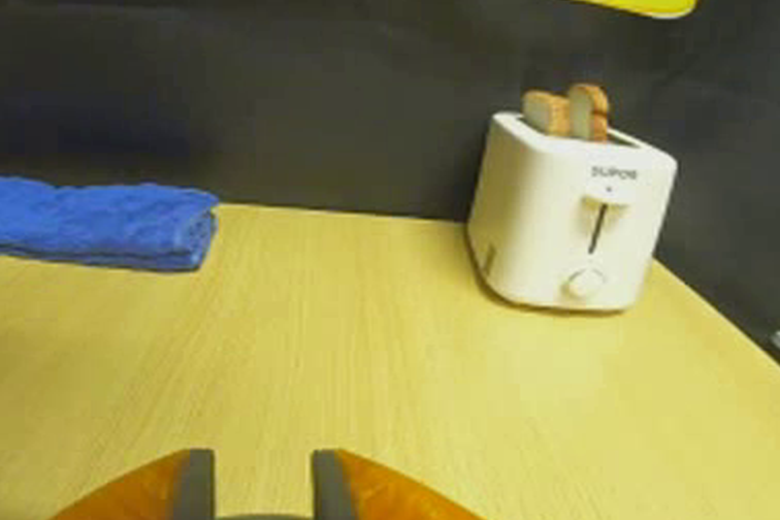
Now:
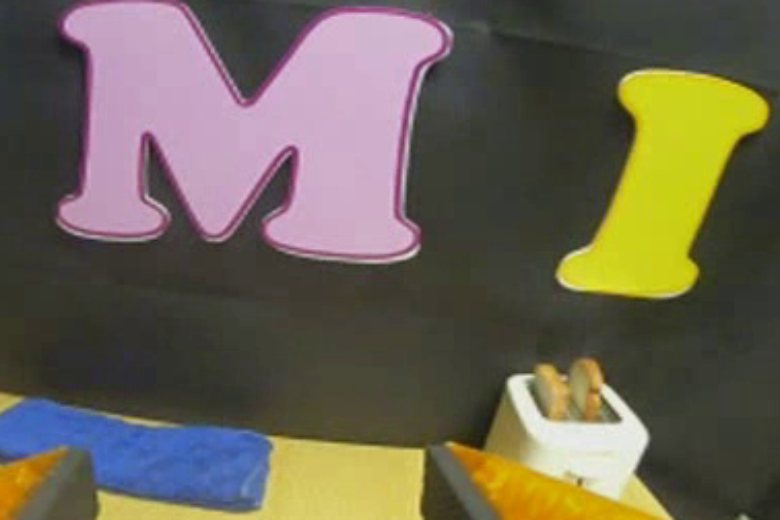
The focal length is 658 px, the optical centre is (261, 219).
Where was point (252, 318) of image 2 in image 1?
[186, 34]
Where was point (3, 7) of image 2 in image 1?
out of view
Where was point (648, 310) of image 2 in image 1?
[648, 36]
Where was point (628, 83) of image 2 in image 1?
out of view
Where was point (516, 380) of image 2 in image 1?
[503, 115]
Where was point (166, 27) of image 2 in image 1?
out of view
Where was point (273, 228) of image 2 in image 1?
out of view
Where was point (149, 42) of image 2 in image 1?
out of view
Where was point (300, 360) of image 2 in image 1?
[237, 82]
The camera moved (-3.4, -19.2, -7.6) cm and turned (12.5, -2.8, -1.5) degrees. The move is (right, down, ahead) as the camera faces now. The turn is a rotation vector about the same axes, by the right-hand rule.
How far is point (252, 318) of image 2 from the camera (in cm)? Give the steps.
In image 1: (186, 34)
Lens distortion: too large to triangulate
Estimated depth ≈ 71.5 cm
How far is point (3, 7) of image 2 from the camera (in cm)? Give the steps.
In image 1: out of view, so can't triangulate
Estimated depth ≈ 66.4 cm
